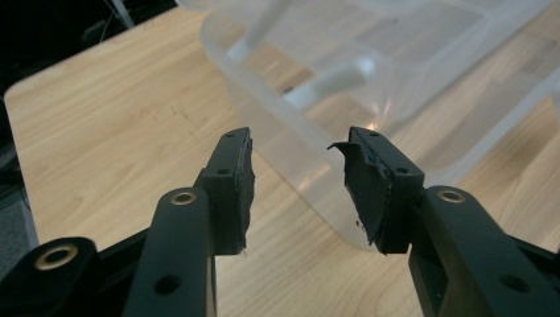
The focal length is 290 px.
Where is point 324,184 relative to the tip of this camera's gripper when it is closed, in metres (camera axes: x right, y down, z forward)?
(0.026, 0.015, 0.118)

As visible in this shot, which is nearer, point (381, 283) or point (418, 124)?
point (381, 283)

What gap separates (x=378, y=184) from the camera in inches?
3.39

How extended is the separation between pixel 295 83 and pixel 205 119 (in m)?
0.100

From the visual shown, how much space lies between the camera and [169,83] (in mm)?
329

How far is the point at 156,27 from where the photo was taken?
16.12 inches

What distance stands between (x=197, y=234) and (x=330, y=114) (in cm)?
23.1

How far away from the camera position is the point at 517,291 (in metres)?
0.050

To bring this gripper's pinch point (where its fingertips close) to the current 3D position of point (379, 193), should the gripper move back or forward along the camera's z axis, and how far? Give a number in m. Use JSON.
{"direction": "back", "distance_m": 0.028}

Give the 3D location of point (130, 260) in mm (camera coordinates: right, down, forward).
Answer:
(-36, 25, 70)

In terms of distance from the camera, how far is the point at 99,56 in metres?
0.382

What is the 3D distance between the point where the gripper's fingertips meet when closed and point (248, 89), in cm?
8.0

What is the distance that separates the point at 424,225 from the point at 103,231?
0.241m

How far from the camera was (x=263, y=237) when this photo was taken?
212 millimetres

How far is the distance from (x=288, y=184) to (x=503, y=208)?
0.519ft

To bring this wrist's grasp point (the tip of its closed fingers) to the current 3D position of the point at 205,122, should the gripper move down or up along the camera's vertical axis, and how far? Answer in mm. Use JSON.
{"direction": "up", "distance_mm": 42}

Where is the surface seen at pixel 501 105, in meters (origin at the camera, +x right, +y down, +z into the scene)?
(0.201, -0.048, 0.255)

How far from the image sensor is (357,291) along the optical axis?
0.607ft

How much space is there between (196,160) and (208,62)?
0.473 ft

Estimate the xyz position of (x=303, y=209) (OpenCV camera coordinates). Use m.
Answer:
(0.019, 0.040, 0.221)

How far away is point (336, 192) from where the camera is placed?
8.85 inches

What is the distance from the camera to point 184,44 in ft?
1.230

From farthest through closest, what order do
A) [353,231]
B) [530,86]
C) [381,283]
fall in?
[530,86] > [353,231] > [381,283]

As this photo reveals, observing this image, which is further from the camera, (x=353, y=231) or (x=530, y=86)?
(x=530, y=86)

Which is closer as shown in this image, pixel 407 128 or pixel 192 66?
pixel 407 128

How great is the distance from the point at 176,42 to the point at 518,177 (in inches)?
15.57

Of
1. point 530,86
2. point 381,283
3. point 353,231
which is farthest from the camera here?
point 530,86
